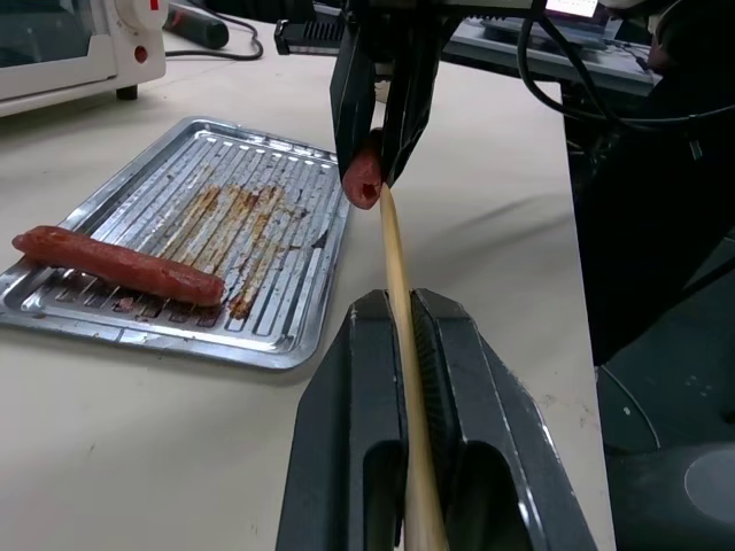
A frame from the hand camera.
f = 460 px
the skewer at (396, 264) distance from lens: 4.7 inches
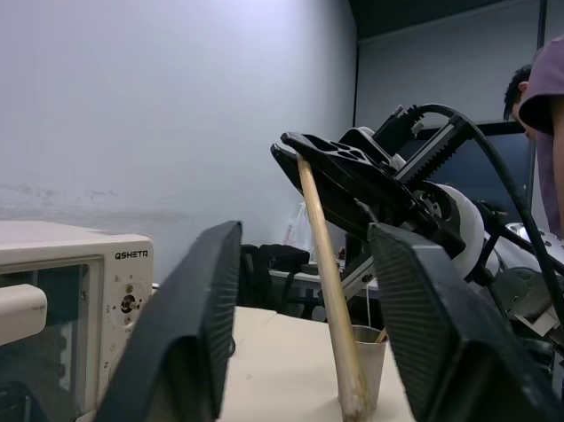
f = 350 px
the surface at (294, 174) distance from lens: 6.4 inches
